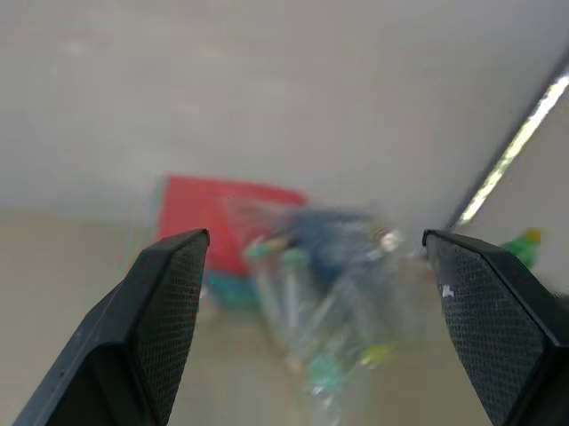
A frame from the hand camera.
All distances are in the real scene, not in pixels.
[INFO] distance from the point at (x=475, y=205) to the point at (x=515, y=69): 34.6 cm
[INFO] distance from the point at (x=526, y=122) to the point at (x=295, y=257): 74.1 cm
[INFO] distance from the point at (x=440, y=117) to the point at (x=348, y=366): 62.2 cm
[INFO] closer to camera (the point at (x=295, y=257) vs the point at (x=440, y=117)): The point at (x=295, y=257)
[INFO] distance camera to the point at (x=515, y=69): 76.4 cm
[INFO] distance from camera to the point at (x=534, y=405): 6.3 cm
